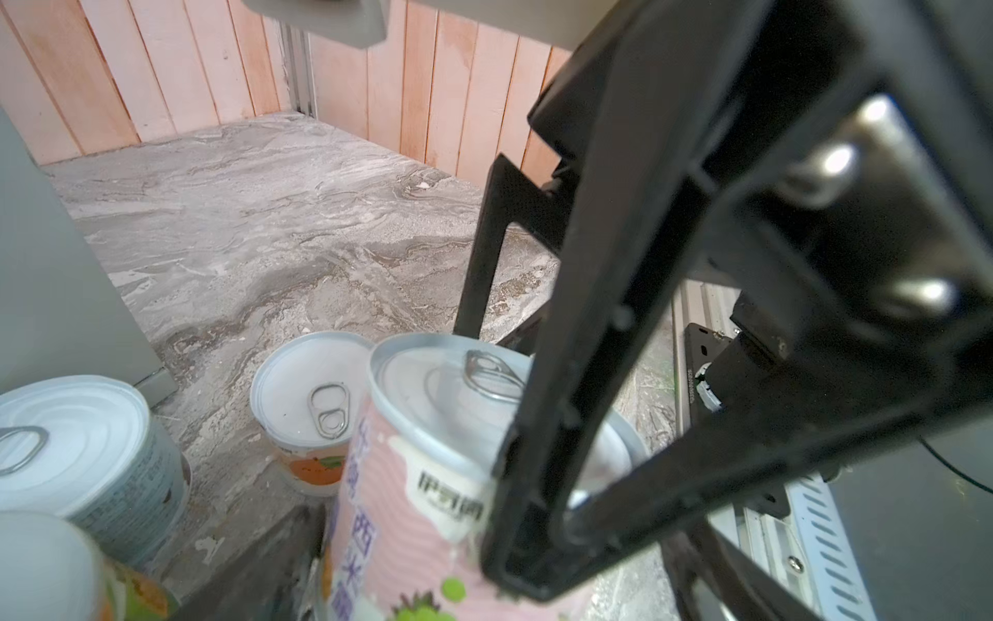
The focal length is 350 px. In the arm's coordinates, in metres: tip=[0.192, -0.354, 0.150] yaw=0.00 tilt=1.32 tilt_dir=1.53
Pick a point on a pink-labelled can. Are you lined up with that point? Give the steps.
Pink-labelled can: at (391, 565)
Where the gripper would land, going straight down: (483, 521)
Gap right in the image ~ -0.021 m
Gap up in the image ~ -0.015 m
Image right, in the arm's axes = (cos(yaw), sin(yaw)) = (cos(0.00), sin(0.00)) = (1.000, 0.000)
Image up, in the arm's axes = (-sin(yaw), cos(yaw)) = (0.000, 1.000)
Move = gap right * image right + gap up * image up = -0.021 * (1.000, 0.000) + (-0.015) * (0.000, 1.000) = (-0.021, -0.015) m
Goal = tip + move = (0.192, -0.354) + (-0.021, -0.015) = (0.171, -0.369) m
Distance to move = sqrt((-0.021)**2 + (-0.015)**2) = 0.026 m
Lined up (within 0.02 m)? 0.026 >= 0.02, so no
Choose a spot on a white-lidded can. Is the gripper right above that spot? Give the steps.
White-lidded can: at (308, 384)
Where the gripper would land, going straight down: (483, 521)
Gap right in the image ~ -0.089 m
Gap up in the image ~ 0.090 m
Image right, in the arm's axes = (cos(yaw), sin(yaw)) = (cos(0.00), sin(0.00)) = (1.000, 0.000)
Image up, in the arm's axes = (-sin(yaw), cos(yaw)) = (0.000, 1.000)
Move = gap right * image right + gap up * image up = -0.089 * (1.000, 0.000) + 0.090 * (0.000, 1.000) = (-0.089, 0.090) m
Goal = tip + move = (0.192, -0.354) + (-0.089, 0.090) = (0.103, -0.264) m
Distance to move = sqrt((-0.089)**2 + 0.090**2) = 0.127 m
Lined up (within 0.02 m)? 0.127 >= 0.02, so no
